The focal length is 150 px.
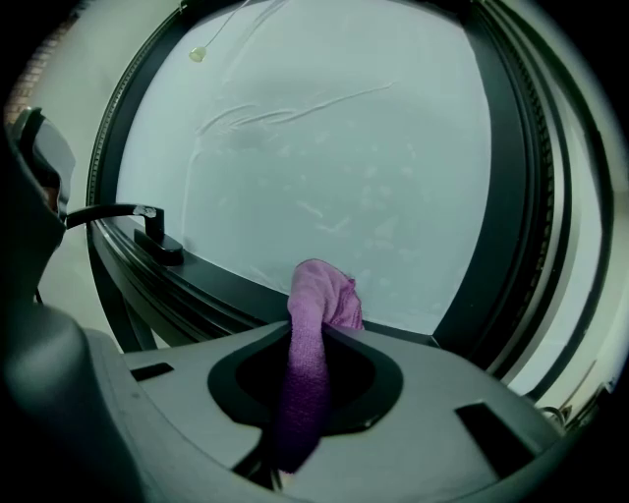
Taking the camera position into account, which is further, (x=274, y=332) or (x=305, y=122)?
(x=305, y=122)

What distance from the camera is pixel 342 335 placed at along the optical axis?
0.09 m

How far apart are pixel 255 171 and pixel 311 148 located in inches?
2.55

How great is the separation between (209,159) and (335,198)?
16.8 cm

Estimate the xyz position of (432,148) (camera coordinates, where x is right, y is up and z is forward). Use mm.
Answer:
(125, 108, 114)

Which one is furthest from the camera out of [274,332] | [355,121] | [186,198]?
[186,198]

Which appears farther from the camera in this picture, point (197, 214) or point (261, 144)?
point (197, 214)

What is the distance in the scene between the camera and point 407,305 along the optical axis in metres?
0.15

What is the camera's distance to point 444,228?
5.02 inches

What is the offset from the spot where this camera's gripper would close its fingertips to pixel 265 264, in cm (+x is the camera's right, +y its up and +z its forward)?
(-4.9, 3.7, 5.7)

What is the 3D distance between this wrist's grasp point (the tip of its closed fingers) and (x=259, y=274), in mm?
87

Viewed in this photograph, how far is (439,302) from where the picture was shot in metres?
0.14

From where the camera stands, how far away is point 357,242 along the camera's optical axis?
14.4 centimetres

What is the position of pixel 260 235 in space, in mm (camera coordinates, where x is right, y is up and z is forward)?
(-59, 17, 158)

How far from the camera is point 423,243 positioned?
5.28 inches

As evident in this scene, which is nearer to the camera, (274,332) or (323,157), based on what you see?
(274,332)

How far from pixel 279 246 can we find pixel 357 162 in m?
0.12

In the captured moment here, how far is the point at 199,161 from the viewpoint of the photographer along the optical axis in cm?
15.1

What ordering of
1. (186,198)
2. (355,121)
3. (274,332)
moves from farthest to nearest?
(186,198) > (355,121) > (274,332)

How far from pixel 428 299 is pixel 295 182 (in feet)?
0.65

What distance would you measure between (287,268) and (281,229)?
4.3 centimetres

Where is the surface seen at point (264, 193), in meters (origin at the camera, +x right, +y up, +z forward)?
(-0.053, 0.061, 0.148)

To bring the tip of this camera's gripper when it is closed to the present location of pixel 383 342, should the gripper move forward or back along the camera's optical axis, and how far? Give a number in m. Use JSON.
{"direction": "back", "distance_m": 0.034}

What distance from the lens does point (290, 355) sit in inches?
3.38

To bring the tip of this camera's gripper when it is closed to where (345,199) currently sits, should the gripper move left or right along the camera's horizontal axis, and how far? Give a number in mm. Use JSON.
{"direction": "right", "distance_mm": 37}

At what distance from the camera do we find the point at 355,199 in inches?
5.39

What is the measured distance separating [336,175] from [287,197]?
0.05m
